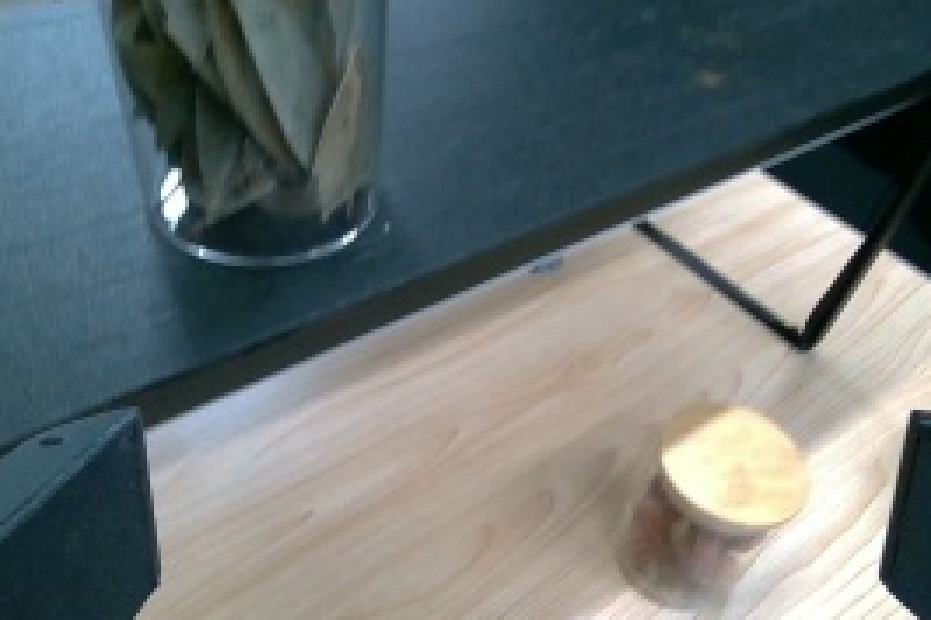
I need the width of the round wooden lid at (733, 467). Measure in centimetres. A rough figure will do. Don't use digits.
seven centimetres
